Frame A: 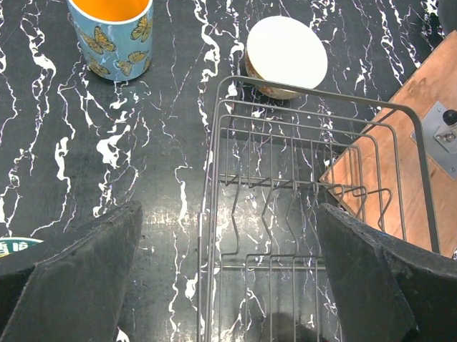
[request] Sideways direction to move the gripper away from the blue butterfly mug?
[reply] Right.
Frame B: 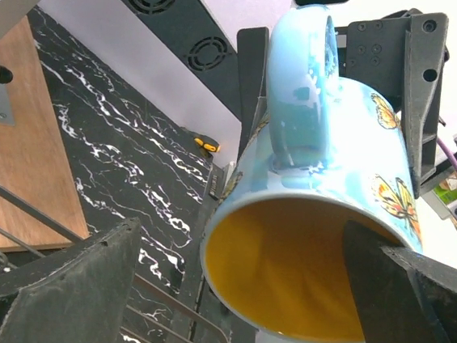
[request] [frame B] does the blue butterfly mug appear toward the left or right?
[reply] Right.
